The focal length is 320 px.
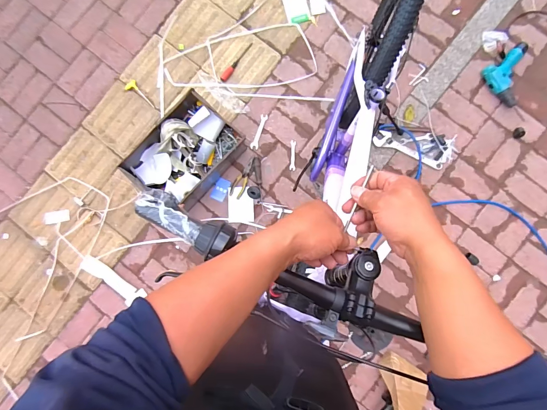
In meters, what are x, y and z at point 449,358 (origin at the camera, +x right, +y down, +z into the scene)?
(0.174, 0.153, 0.335)

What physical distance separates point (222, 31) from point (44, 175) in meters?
0.957

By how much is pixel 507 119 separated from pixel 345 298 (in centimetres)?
131.3

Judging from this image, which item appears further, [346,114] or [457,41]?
[457,41]

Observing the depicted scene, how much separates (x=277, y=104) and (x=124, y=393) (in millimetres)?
1237

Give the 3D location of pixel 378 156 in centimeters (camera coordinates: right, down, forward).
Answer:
(41.0, -19.2, 131.7)

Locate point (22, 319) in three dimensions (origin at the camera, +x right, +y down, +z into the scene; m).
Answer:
(-1.019, 0.464, 1.255)

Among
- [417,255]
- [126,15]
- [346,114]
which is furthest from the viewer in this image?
[126,15]

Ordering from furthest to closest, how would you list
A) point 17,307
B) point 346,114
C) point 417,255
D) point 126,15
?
point 126,15
point 17,307
point 346,114
point 417,255

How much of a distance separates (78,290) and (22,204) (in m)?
0.423

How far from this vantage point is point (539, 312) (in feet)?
4.160

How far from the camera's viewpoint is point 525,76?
135.4 cm

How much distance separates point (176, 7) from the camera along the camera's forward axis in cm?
137.0

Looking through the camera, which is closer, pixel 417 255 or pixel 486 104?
pixel 417 255

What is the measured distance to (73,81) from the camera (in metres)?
1.322

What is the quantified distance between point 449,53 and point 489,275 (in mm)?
886

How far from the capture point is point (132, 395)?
0.243 metres

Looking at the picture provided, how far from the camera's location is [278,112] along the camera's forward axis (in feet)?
4.381

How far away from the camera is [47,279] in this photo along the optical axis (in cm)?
126.4

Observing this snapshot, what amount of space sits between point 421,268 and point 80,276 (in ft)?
4.298

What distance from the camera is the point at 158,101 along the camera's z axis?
52.53 inches

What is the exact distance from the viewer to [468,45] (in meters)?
1.352
